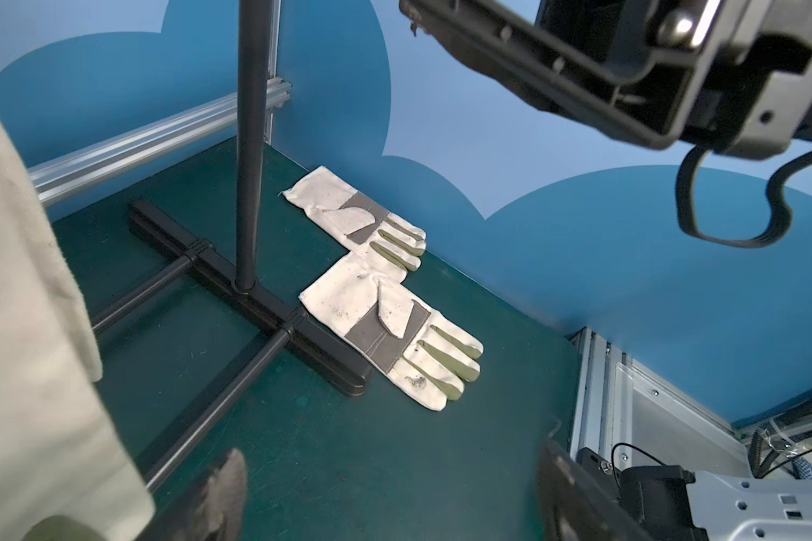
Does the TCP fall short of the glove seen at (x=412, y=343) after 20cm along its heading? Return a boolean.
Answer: true
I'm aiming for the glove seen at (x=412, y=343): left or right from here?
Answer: right
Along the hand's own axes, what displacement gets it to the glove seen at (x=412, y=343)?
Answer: right by 3.3cm, down by 25.1cm, forward by 32.8cm
